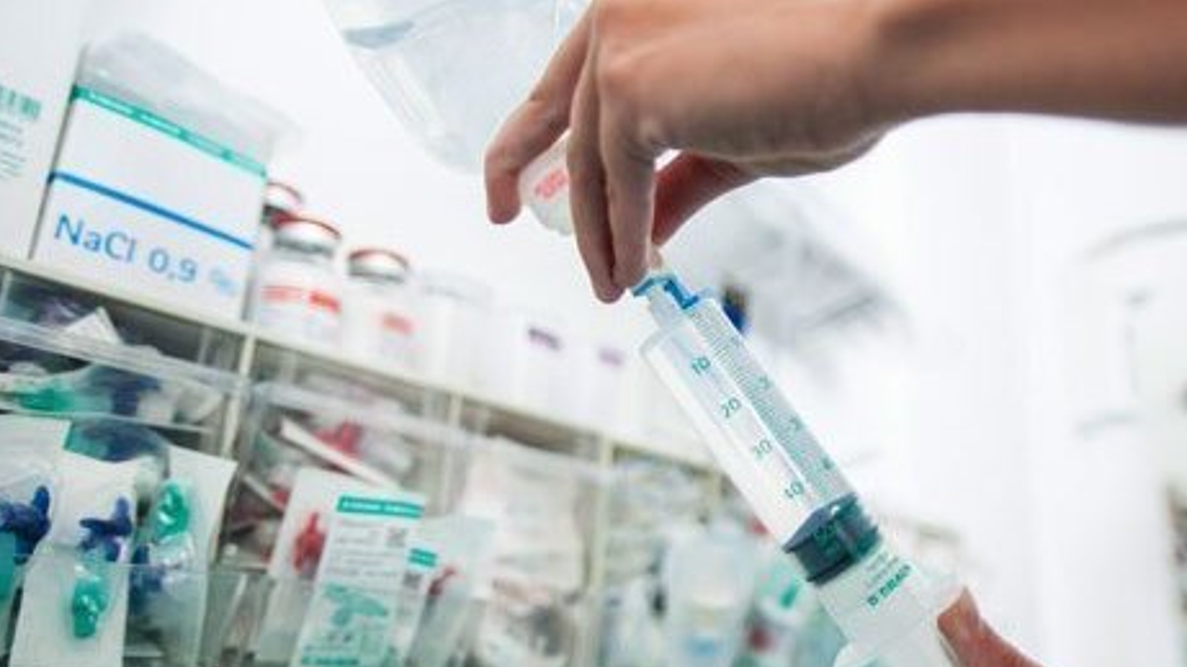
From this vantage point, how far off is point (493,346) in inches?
About 29 in.
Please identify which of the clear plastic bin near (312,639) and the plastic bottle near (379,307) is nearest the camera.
The clear plastic bin.
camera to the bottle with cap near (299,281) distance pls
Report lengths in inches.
Depth: 24 in.
